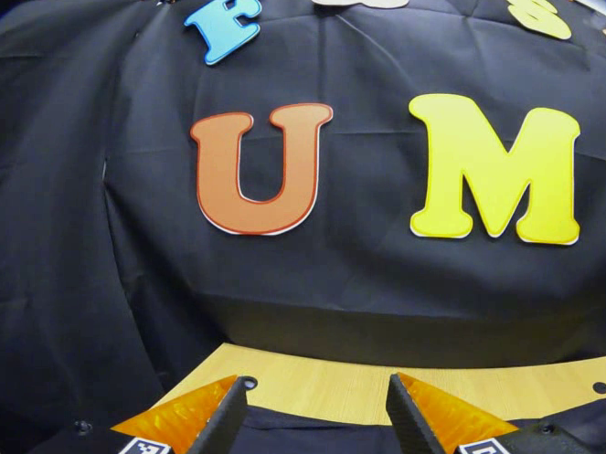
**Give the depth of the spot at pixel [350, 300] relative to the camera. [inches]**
21.6 in

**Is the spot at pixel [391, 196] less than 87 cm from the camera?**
yep

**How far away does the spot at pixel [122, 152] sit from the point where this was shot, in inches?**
25.8 in

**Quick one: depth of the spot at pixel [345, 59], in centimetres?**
51.9 cm

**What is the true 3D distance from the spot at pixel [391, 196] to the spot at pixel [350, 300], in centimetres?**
24.1 cm

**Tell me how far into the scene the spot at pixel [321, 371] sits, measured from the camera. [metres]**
0.582 m

